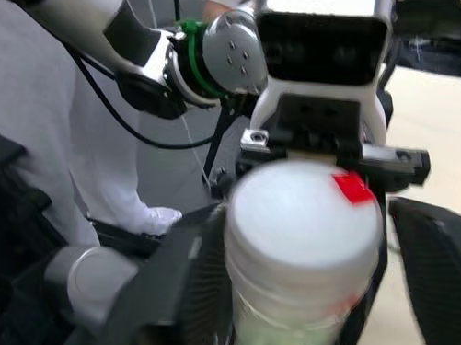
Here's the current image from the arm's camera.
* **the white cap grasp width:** 0.038 m
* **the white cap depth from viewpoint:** 0.083 m
